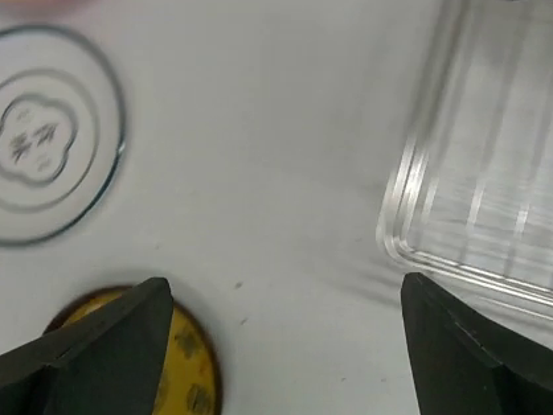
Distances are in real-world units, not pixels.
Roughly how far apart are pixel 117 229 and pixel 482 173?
277 mm

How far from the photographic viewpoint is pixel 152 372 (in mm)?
132

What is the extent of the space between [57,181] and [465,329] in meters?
0.391

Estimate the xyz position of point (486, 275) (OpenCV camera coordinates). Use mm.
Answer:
(145, 47, 353)

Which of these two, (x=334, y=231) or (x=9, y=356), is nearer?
(x=9, y=356)

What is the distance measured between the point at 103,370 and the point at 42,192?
36.0 centimetres

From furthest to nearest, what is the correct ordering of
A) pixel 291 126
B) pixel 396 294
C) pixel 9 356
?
pixel 291 126 → pixel 396 294 → pixel 9 356

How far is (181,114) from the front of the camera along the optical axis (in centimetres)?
41.4

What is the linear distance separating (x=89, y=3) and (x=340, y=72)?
22.0 centimetres

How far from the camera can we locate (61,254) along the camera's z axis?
420mm

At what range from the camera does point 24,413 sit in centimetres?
7.4

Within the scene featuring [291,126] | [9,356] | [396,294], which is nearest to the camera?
[9,356]

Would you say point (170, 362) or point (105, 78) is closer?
point (170, 362)

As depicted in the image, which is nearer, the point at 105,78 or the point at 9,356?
the point at 9,356

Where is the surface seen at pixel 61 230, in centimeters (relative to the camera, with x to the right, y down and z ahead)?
(-16.7, 1.8, 41.5)

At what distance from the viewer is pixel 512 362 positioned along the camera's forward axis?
0.260 feet

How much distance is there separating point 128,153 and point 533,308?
0.320 meters

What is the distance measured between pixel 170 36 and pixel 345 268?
23.1 centimetres

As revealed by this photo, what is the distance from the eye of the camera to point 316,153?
388 millimetres

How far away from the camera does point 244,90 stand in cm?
40.6

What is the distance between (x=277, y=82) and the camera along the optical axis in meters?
0.401

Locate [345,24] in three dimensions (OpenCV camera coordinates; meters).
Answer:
(0.053, -0.139, 0.396)

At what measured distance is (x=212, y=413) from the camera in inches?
14.34
